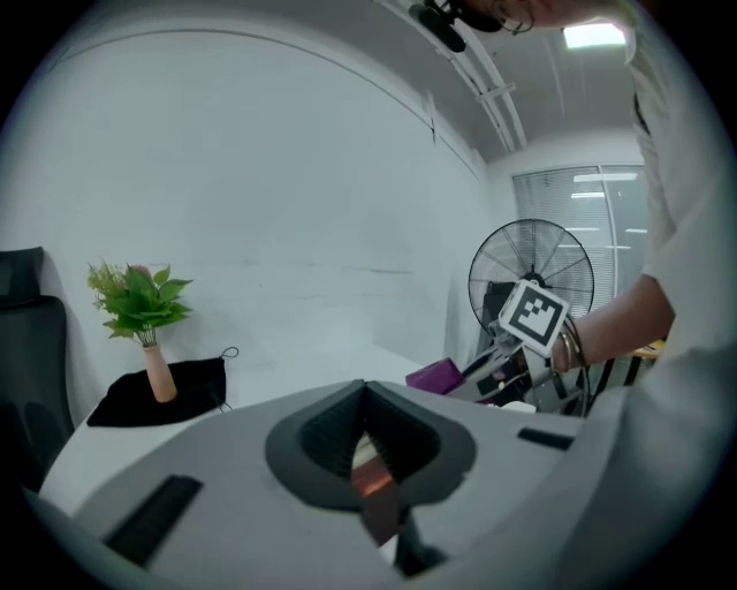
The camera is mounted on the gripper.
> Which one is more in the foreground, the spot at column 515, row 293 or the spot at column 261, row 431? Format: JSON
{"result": "spot at column 261, row 431"}
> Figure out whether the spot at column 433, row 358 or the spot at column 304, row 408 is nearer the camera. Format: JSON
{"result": "spot at column 304, row 408"}
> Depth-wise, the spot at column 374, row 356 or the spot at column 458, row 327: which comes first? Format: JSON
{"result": "spot at column 374, row 356"}
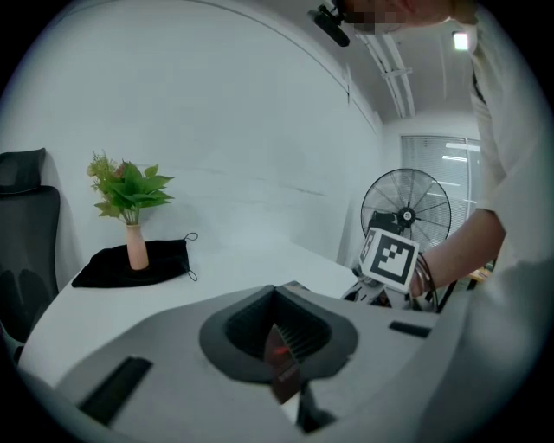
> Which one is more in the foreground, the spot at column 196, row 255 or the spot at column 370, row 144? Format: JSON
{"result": "spot at column 196, row 255"}
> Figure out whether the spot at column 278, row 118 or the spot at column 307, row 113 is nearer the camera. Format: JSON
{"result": "spot at column 278, row 118"}
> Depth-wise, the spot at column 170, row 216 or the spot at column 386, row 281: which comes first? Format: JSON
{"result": "spot at column 386, row 281"}
